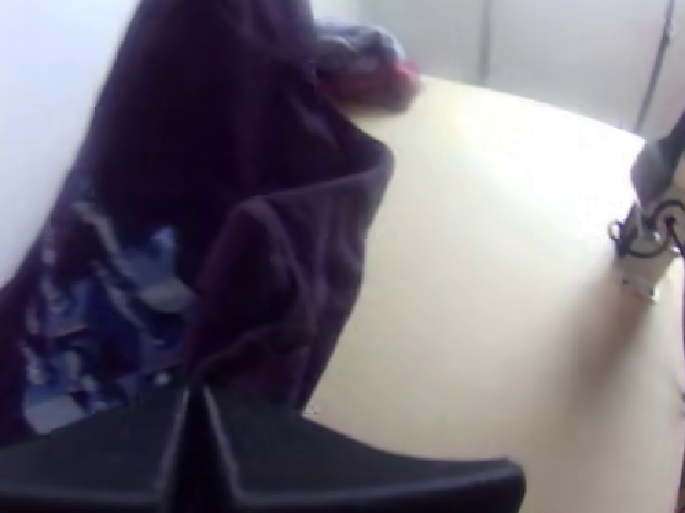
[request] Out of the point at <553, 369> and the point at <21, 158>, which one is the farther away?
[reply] the point at <21, 158>
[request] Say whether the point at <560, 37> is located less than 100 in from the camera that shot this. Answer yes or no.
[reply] yes
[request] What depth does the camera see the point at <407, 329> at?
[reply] 17.4 in
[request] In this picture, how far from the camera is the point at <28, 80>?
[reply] 19.9 in
